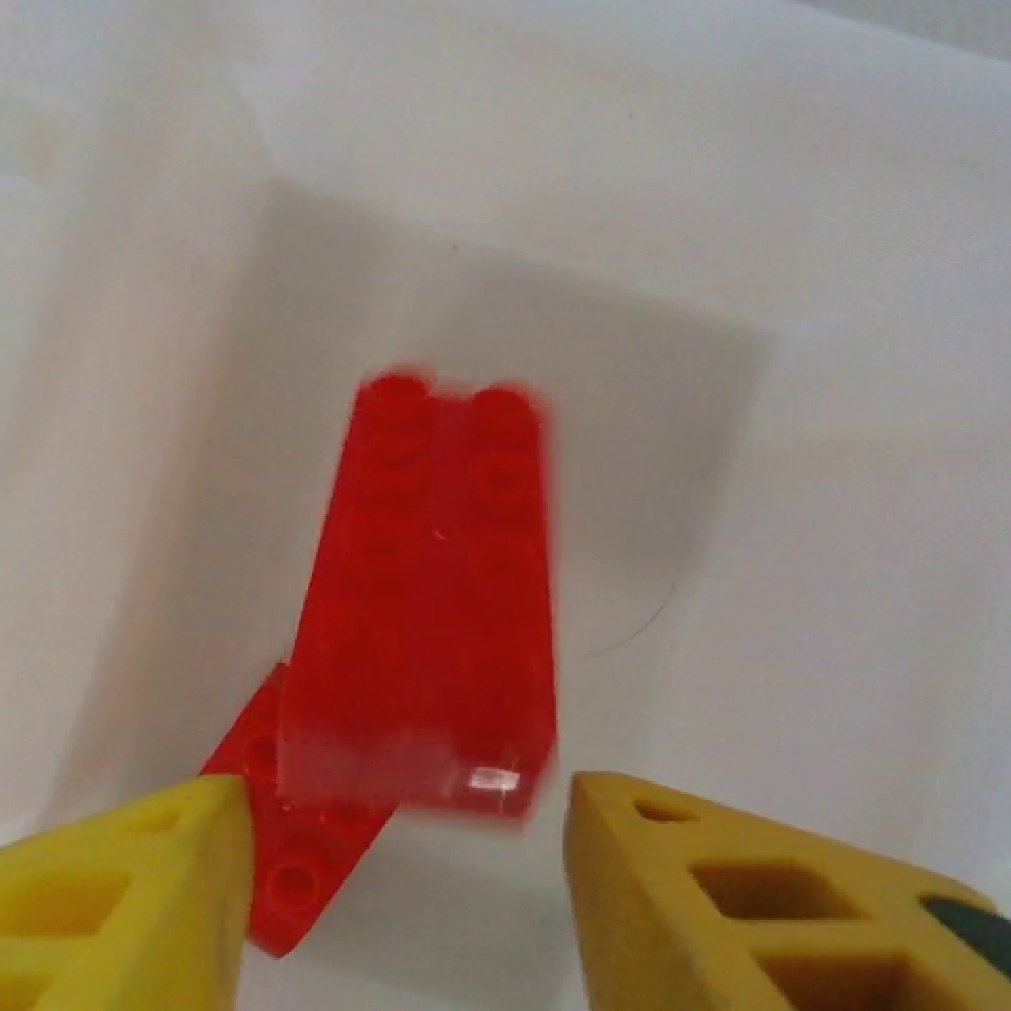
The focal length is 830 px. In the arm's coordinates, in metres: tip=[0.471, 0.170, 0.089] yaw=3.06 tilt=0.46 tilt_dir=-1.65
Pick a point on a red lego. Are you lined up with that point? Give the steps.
Red lego: pixel (308, 843)
Spot straight below the gripper: (407, 689)
Offset right in the picture ≈ -0.017 m
Offset up in the picture ≈ -0.021 m
Picture right, in the arm's axes = (cos(yaw), sin(yaw)) = (cos(3.06), sin(3.06)) = (-0.997, 0.082)
Picture up, in the arm's axes = (-sin(yaw), cos(yaw)) = (-0.082, -0.997)
Move = offset right · picture right + offset up · picture up = -0.017 · (-0.997, 0.082) + (-0.021) · (-0.082, -0.997) = (0.019, 0.020) m
Goal = tip + move = (0.471, 0.170) + (0.019, 0.020) = (0.490, 0.190) m
Distance to move = √(0.019² + 0.020²) = 0.028 m
Lined up (within 0.02 m)? 0.028 ≥ 0.02, so no
